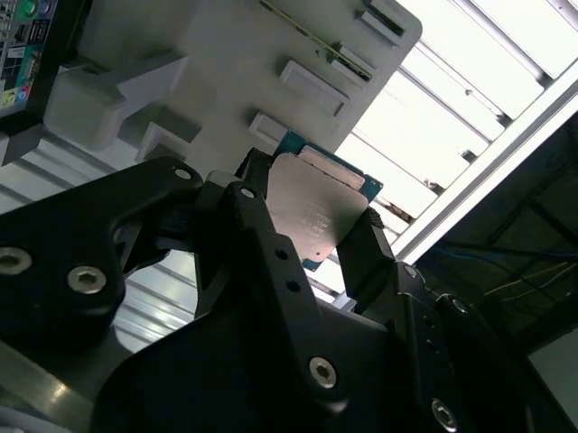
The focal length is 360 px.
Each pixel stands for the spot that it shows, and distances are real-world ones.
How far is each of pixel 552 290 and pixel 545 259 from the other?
7.43 inches

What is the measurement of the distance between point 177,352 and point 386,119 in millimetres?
282

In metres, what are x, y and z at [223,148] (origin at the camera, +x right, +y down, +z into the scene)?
(-0.056, -0.057, 0.313)

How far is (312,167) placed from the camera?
13.9 cm

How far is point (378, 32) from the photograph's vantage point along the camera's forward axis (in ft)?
0.87

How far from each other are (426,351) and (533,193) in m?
1.38

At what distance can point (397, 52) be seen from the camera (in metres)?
0.27

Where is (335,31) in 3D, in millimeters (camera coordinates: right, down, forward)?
(36, -137, 266)

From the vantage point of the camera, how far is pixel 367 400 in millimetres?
70

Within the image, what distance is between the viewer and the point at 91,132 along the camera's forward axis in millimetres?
166

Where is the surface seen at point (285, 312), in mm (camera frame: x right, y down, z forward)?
(0, 19, 71)

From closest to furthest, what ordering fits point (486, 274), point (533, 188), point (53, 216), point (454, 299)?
point (53, 216) < point (454, 299) < point (533, 188) < point (486, 274)

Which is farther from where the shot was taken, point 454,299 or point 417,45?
point 417,45

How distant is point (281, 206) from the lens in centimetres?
14.7

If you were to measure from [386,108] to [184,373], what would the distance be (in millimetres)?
284

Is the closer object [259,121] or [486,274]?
[259,121]

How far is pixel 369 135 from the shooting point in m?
0.31

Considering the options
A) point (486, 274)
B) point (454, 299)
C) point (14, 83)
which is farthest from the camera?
point (486, 274)

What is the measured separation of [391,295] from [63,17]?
295 mm

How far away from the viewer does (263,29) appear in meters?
0.27

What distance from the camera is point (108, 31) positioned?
26.9 cm

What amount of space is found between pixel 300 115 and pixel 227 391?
0.851 ft

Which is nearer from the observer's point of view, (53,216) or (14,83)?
(53,216)
